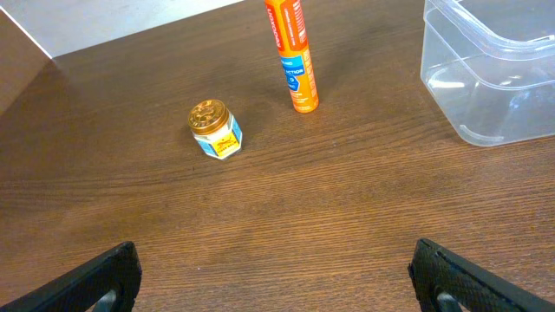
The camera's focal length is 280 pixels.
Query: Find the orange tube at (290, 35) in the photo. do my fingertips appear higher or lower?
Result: lower
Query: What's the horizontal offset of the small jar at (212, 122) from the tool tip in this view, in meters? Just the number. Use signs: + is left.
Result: +0.061
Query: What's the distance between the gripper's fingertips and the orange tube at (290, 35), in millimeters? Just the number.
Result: 197
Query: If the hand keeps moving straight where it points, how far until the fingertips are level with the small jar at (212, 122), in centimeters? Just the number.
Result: 17.8
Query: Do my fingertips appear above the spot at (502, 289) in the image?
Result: yes
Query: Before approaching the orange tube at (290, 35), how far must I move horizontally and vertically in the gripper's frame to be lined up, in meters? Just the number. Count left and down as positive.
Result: (-0.010, -0.059)
